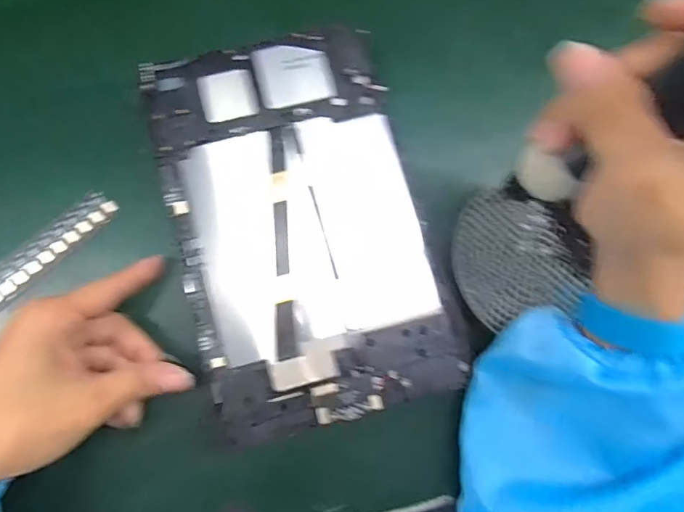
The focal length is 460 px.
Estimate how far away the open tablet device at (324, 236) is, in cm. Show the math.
Opposite edges: (257, 44), (353, 421)
Physical size ≈ 23.9 cm
Size in pixels = √((353 − 257)² + (421 − 44)²) = 389 px
Depth = focal length × physical size / size in pixels = 460 × 23.9 / 389 = 28.3 cm
